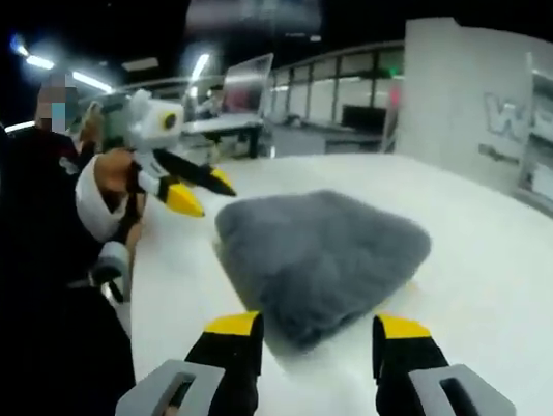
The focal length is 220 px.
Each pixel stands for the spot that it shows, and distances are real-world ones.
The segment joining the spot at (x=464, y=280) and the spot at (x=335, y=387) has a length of 21.5 cm.
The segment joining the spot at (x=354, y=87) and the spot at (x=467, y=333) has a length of 445.6 cm.
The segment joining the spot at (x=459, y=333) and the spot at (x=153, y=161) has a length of 40.3 cm.
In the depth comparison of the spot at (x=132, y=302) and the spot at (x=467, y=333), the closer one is the spot at (x=467, y=333).
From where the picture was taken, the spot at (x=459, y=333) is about 12.7 cm away.
